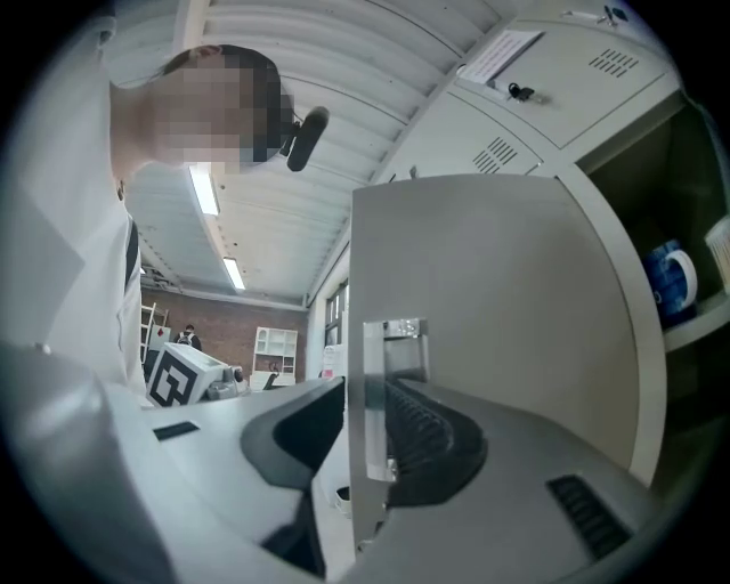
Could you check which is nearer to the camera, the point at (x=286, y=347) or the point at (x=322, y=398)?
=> the point at (x=322, y=398)
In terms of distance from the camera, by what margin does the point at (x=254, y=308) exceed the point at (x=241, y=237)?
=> around 1.73 meters
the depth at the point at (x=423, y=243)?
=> around 0.13 meters
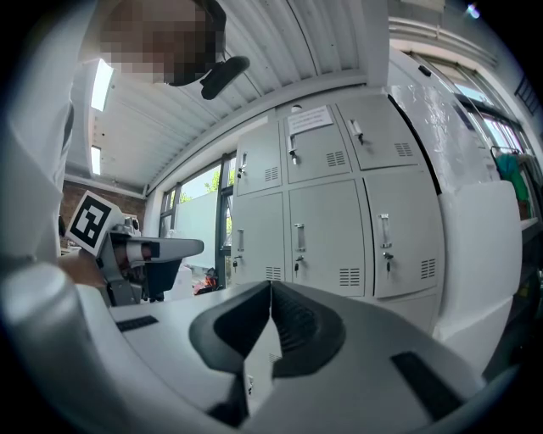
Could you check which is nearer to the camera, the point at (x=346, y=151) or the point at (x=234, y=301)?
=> the point at (x=234, y=301)
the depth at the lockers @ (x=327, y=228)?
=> around 0.44 meters
